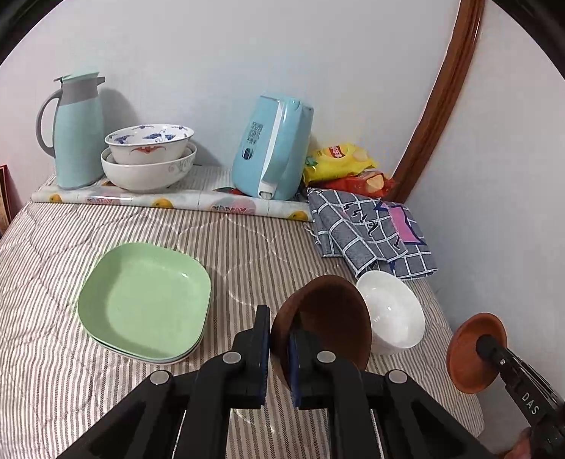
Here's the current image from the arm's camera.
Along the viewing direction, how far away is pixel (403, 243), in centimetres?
43.1
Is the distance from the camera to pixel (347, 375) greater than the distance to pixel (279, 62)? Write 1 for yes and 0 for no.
0
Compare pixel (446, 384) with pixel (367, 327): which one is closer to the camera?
pixel (367, 327)
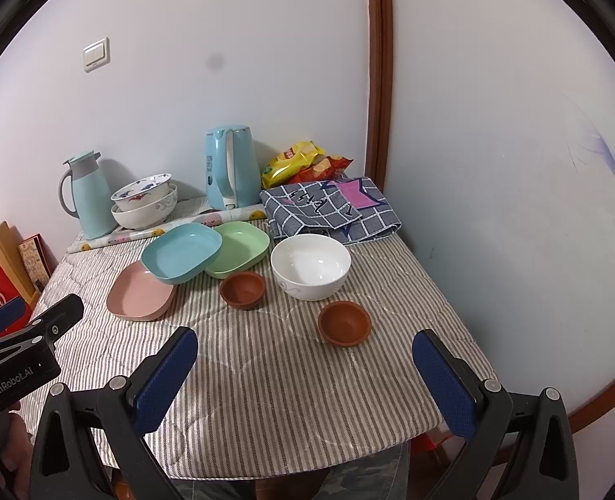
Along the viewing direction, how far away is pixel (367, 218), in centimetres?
52.8
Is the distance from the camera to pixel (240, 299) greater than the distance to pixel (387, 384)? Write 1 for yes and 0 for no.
1
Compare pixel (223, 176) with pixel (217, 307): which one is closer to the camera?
pixel (217, 307)
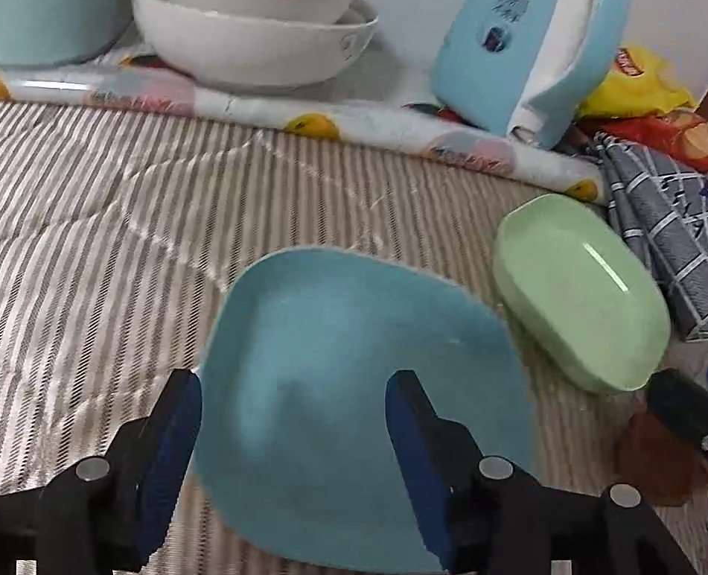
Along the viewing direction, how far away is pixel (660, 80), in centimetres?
39.6
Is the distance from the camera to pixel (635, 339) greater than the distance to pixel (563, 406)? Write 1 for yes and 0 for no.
1
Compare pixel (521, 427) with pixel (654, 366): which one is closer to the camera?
pixel (521, 427)
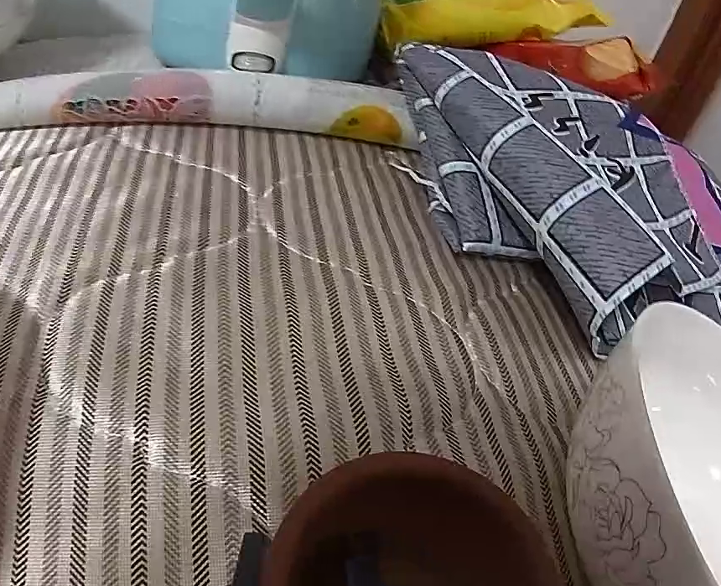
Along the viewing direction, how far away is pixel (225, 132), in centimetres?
25.7
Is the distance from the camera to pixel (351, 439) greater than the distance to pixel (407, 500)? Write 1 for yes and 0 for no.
1
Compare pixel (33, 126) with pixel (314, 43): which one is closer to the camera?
pixel (33, 126)
